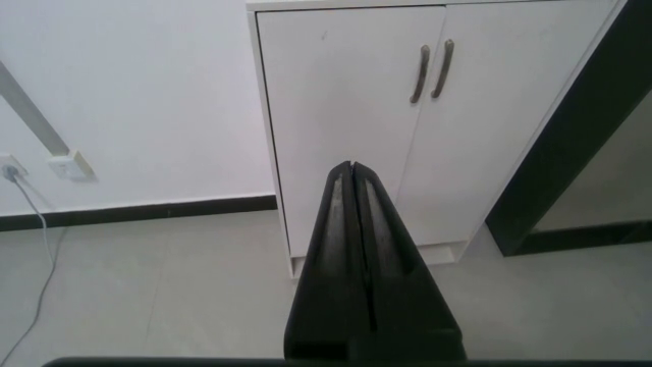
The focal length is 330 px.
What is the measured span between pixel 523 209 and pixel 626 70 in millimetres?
488

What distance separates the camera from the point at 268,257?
120.7 centimetres

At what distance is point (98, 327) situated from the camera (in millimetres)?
1047

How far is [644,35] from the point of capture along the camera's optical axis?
0.68 metres

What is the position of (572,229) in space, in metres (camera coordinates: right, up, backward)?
(0.842, -0.149, -1.114)

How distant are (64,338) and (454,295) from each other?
1.26 meters

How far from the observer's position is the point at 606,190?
951 millimetres

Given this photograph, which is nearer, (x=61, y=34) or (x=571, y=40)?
(x=571, y=40)

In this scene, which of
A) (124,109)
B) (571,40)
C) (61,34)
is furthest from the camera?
(124,109)

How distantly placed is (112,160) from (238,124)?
431 millimetres

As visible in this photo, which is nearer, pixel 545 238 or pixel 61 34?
pixel 61 34

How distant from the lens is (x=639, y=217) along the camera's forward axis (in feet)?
3.69

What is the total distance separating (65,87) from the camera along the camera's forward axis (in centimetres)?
86.3

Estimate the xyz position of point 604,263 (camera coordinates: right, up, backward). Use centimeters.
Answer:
(104.1, -28.7, -121.5)

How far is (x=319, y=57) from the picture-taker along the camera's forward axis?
1.723 ft

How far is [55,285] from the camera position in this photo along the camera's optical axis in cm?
112.8

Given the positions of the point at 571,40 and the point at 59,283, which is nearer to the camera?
the point at 571,40

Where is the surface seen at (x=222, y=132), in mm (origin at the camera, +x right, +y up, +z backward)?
(-305, 164, -1018)

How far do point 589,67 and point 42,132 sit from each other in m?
1.45

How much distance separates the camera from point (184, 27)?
784mm

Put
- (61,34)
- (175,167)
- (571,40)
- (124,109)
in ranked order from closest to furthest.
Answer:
(571,40) < (61,34) < (124,109) < (175,167)

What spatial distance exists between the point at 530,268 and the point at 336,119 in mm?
1018

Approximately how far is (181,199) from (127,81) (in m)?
0.48
